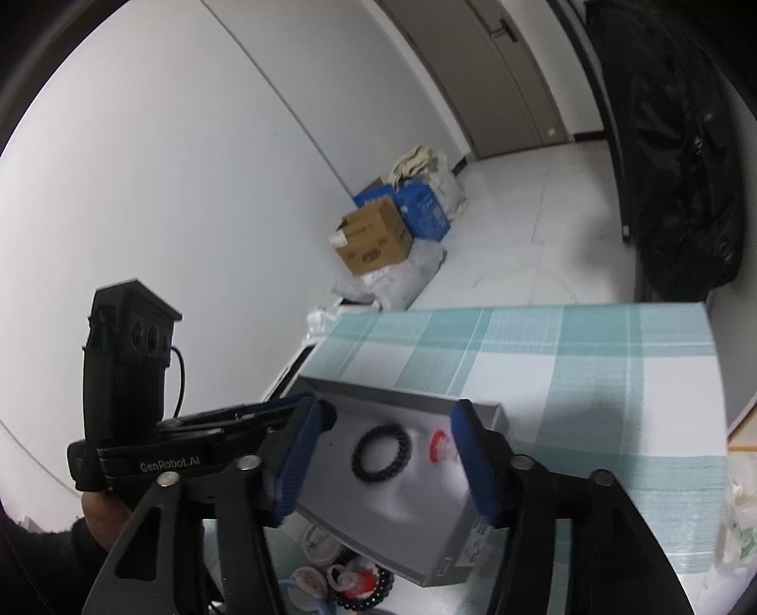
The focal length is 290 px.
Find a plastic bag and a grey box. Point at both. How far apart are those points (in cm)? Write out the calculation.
Plastic bag: at (395, 287), depth: about 105.7 cm
Grey box: at (416, 524), depth: about 16.0 cm
Difference across the image: about 27.9 cm
Depth difference = 105.7 - 16.0 = 89.7 cm
Total distance = sqrt(difference across the image^2 + depth difference^2) = sqrt(27.9^2 + 89.7^2) = 93.9 cm
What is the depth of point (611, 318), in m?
0.186
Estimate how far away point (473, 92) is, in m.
1.607
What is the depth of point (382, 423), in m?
0.235
